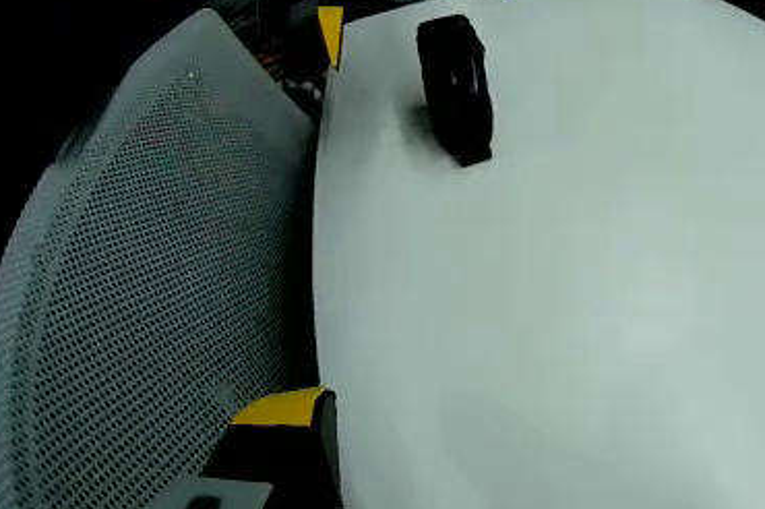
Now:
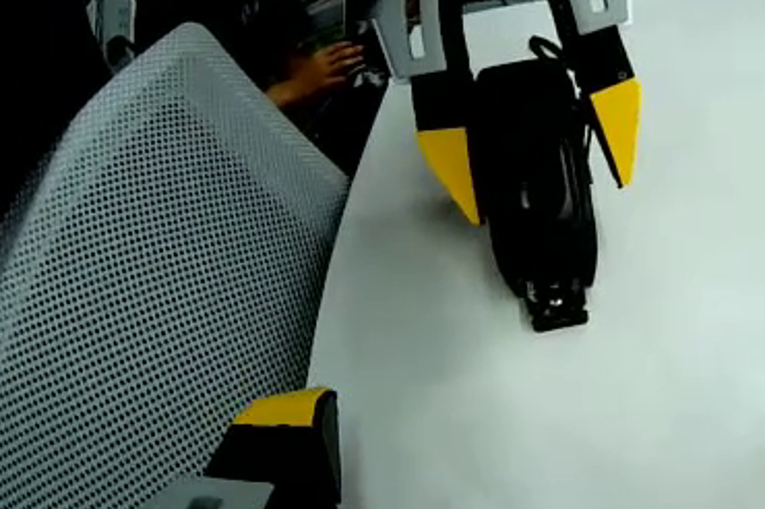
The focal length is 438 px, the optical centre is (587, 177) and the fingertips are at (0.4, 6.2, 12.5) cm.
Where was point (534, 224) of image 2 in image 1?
[458, 96]
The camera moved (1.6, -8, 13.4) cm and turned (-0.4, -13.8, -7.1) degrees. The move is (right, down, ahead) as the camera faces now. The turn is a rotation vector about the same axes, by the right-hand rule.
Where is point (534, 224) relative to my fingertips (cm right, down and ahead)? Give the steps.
Same point in image 1: (458, 96)
Lens distortion: small
Corrected for the turn = (458, 96) rotated by (0.4, 13.8, 7.1) degrees = (577, 88)
Shift in y = 88 − 224 = -136 px
Pixels from centre = 88 − 177 = -89 px
Depth = (focal length × move down − pixels from centre × move ahead) ÷ shift = (438 × (-8) − (-89) × 13.4) ÷ (-136) = (-3504 − (-1192.6)) ÷ (-136) = -2311.4 ÷ (-136) = 17.0 cm
Right of the camera = (x − centre x) × depth ÷ focal length = (534 − 587) × 17.0 ÷ 438 = -2.1 cm
Down from the camera = (y − centre y) × depth ÷ focal length = (224 − 177) × 17.0 ÷ 438 = 1.8 cm
From the fingertips = (right, down, depth) − fingertips = (-2.1, 1.8, 17.0) − (0.4, 6.2, 12.5) = (-2.5, -4.4, 4.5) cm
Between the fingers? no
